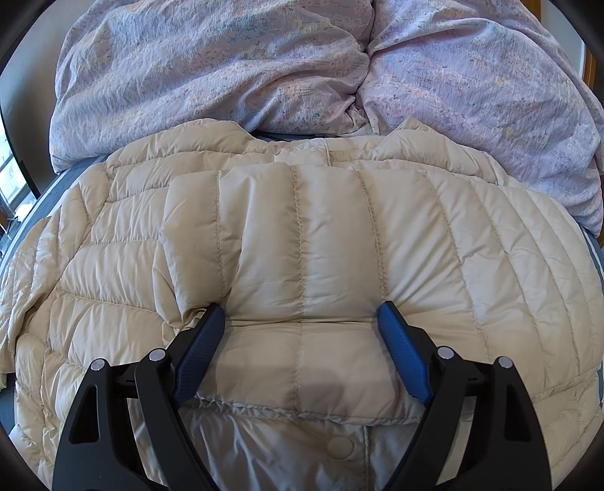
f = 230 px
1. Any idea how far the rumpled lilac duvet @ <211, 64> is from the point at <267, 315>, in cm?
27.8 centimetres
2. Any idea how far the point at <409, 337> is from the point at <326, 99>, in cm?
24.0 centimetres
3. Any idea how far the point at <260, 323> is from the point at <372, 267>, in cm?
6.0 centimetres
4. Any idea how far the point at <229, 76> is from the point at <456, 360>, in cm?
29.6 centimetres
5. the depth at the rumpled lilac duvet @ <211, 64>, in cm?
19.9 centimetres
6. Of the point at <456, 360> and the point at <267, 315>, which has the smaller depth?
The point at <456, 360>
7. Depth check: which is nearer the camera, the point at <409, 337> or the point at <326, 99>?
The point at <409, 337>
